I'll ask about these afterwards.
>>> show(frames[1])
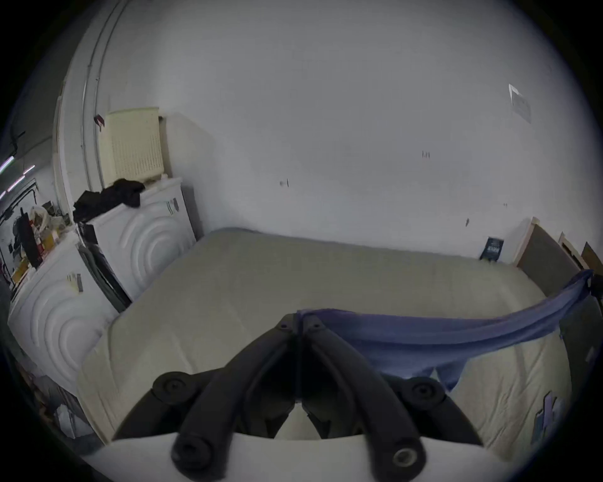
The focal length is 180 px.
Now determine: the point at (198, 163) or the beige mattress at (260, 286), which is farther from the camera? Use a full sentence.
Between the point at (198, 163) and the beige mattress at (260, 286), the greater distance from the camera belongs to the point at (198, 163).
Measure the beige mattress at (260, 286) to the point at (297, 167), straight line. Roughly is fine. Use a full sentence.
The Euclidean distance from the beige mattress at (260, 286) to the point at (297, 167) measures 54 cm.
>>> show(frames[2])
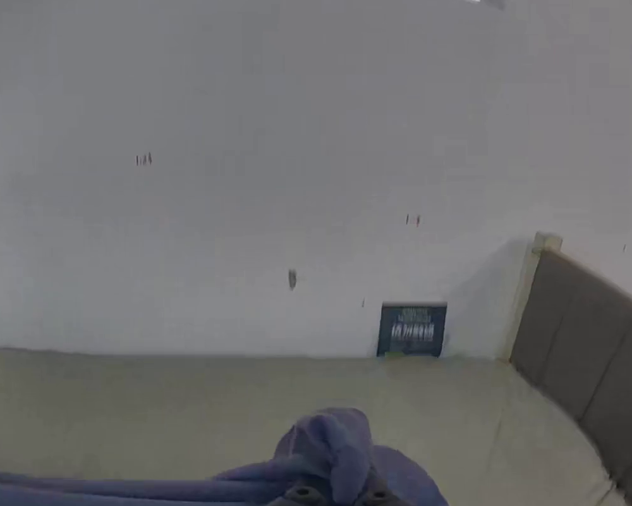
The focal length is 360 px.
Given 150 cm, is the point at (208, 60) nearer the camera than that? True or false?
true
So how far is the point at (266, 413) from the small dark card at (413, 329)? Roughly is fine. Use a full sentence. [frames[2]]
The small dark card at (413, 329) lies at a distance from the point at (266, 413) of about 45 cm.
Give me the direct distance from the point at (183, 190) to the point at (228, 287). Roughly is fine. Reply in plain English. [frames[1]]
Straight-line distance, the point at (183, 190) to the point at (228, 287): 85 cm.
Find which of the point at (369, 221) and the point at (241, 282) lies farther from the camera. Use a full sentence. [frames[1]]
From the camera's viewpoint, the farther of the point at (369, 221) and the point at (241, 282) is the point at (369, 221).
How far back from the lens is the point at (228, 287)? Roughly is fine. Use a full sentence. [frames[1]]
The z-distance from the camera to the point at (228, 287) is 58 cm.
